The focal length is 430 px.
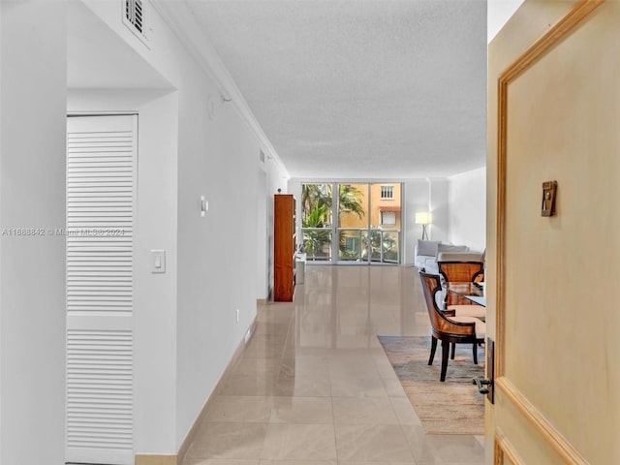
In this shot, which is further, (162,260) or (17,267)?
(162,260)

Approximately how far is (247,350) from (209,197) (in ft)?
6.77

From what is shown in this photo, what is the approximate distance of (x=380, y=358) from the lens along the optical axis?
4355 mm

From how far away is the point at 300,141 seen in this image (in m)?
6.18

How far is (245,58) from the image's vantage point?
2961mm

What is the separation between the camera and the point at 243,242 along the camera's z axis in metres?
4.71

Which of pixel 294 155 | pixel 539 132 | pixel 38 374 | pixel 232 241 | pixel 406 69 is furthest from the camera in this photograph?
pixel 294 155

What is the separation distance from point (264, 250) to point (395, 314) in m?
2.18

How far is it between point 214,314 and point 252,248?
221 cm

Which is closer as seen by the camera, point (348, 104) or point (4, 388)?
point (4, 388)

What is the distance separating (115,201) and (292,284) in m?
4.79

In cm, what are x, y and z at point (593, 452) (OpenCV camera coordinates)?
(53, 41, 81)

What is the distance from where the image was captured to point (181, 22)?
2.31 metres

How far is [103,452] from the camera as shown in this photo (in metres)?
2.47

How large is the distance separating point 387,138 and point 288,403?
390 centimetres

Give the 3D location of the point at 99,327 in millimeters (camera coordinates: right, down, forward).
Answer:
(-1202, 544, 2480)

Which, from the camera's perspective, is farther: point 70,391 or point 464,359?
point 464,359

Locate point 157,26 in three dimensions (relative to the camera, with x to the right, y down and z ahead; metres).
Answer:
(-0.75, -1.01, 2.12)

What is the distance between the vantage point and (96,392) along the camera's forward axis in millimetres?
2477

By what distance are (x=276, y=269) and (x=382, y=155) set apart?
2.69 metres

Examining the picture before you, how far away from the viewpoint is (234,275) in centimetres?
416

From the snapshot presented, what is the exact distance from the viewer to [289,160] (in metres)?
8.13

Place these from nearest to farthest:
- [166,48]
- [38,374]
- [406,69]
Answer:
1. [38,374]
2. [166,48]
3. [406,69]
